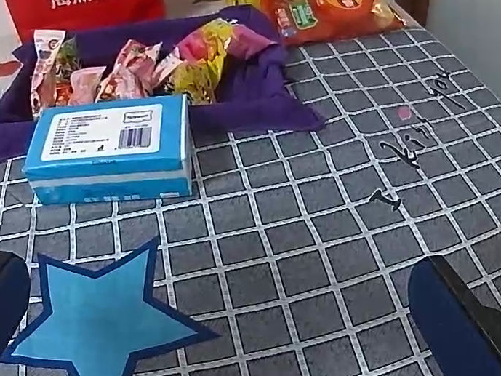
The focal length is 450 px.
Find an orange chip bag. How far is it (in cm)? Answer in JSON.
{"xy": [338, 6], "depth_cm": 59.2}
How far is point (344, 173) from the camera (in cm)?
42.1
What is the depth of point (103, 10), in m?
0.620
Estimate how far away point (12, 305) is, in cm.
9.7
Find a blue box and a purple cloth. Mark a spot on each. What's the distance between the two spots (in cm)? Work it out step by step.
Blue box: at (123, 150), depth ≈ 39.4 cm
Purple cloth: at (253, 94), depth ≈ 51.5 cm
Offset in the image plane ≈ 13.7 cm
Depth offset = 51.5 - 39.4 = 12.1 cm
Total distance = √(offset in the image plane² + depth offset²) = √(13.7² + 12.1²) = 18.3 cm
